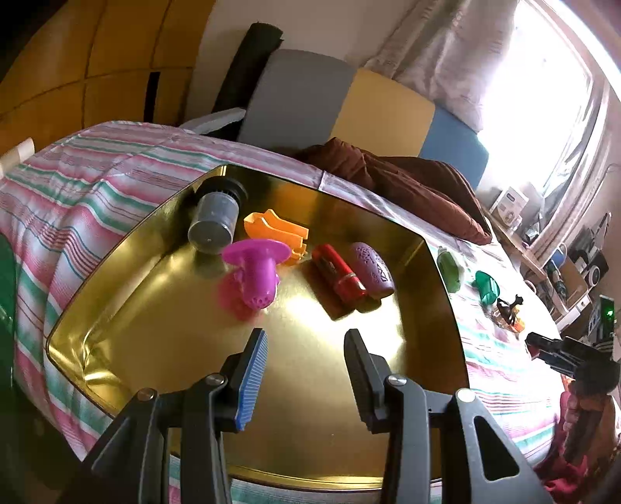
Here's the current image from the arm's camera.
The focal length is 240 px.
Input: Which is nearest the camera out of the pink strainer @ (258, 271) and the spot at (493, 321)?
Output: pink strainer @ (258, 271)
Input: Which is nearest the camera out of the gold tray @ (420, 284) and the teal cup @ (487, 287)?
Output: gold tray
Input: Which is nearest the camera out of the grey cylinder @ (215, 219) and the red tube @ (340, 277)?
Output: grey cylinder
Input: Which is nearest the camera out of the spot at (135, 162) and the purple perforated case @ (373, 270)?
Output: purple perforated case @ (373, 270)
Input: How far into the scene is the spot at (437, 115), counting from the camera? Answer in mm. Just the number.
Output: 764
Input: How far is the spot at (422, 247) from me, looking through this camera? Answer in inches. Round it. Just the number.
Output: 11
